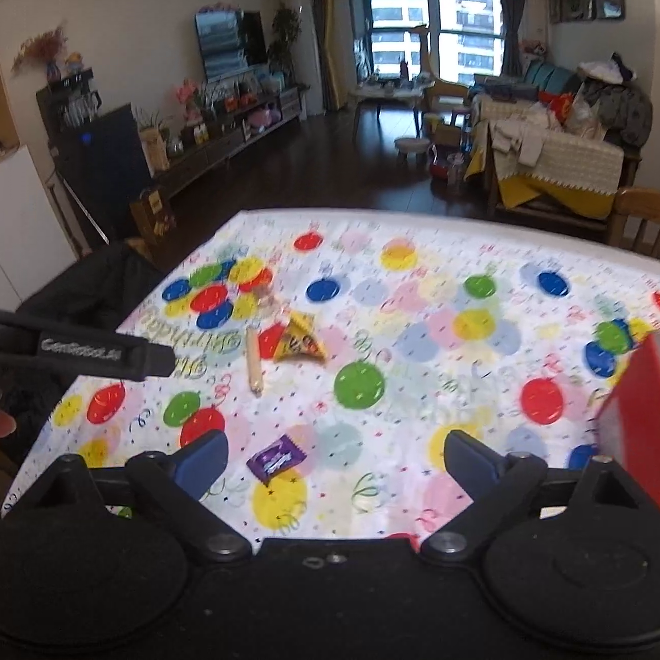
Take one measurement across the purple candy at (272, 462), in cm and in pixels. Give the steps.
True size ≈ 4.2 cm
Edge pixels: (254, 475), (297, 445)
Size in pixels = sqrt((297 - 254)^2 + (475 - 445)^2) = 52 px
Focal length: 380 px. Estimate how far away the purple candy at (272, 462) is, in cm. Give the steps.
Depth = focal length * true size / size in pixels = 380 * 4.2 / 52 = 30.7 cm
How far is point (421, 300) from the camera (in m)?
0.405
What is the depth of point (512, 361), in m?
0.334
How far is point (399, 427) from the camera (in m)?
0.301
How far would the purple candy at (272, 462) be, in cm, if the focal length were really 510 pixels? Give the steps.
Depth = focal length * true size / size in pixels = 510 * 4.2 / 52 = 41.2 cm
